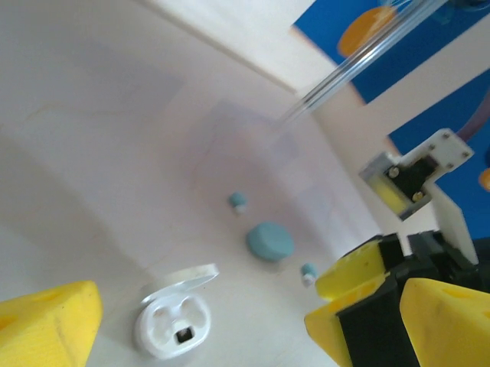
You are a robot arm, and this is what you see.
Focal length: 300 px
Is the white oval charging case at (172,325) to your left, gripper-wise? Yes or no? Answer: Yes
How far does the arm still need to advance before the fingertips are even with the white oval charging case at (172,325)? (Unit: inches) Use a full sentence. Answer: The forward offset of the white oval charging case at (172,325) from the gripper's fingertips along the tool axis is 3.1 in.
